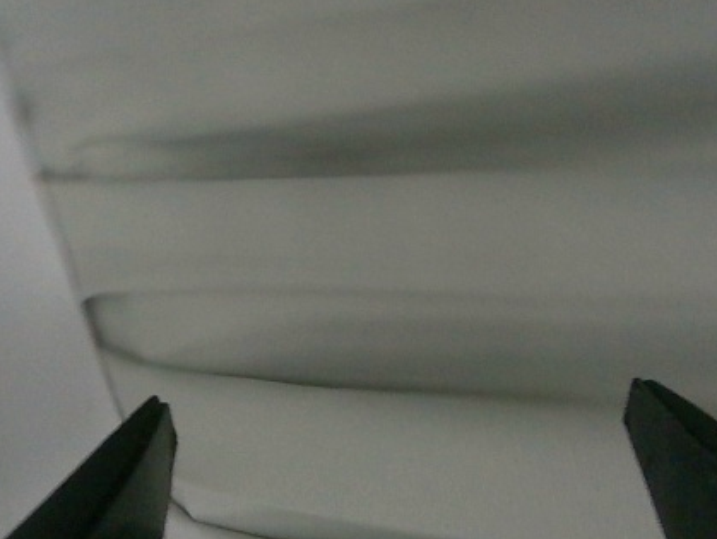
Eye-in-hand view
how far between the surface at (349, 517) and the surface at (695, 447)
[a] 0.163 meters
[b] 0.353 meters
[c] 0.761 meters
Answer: b
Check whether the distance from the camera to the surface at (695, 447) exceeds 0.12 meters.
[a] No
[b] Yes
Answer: a
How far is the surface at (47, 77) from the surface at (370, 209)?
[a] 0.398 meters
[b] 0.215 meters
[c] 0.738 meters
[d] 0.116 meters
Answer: b
